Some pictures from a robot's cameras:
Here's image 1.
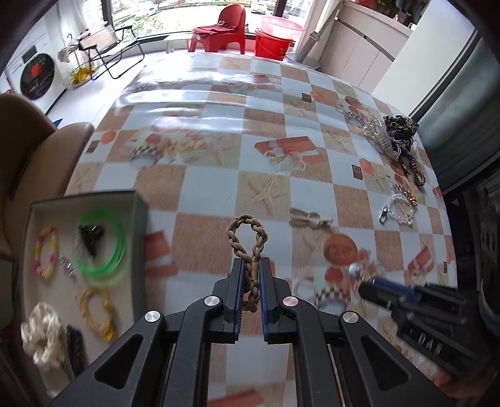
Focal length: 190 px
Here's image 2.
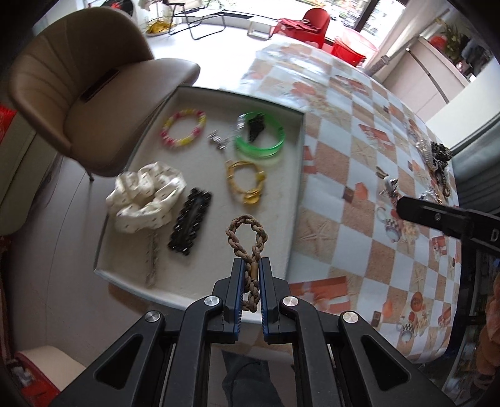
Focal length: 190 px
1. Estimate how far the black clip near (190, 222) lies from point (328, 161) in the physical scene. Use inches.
8.9
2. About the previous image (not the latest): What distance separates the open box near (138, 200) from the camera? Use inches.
6.8
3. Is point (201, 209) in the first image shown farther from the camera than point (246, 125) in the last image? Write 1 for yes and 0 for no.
0
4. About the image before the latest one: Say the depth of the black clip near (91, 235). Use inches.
6.2
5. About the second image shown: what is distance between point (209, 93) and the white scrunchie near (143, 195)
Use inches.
7.3
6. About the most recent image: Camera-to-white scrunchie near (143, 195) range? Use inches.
7.5
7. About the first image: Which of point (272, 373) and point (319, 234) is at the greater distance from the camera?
point (319, 234)
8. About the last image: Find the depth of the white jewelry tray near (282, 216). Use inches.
9.5
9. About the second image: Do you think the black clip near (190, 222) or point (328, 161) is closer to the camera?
black clip near (190, 222)
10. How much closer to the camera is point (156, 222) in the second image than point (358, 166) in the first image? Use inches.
3.8
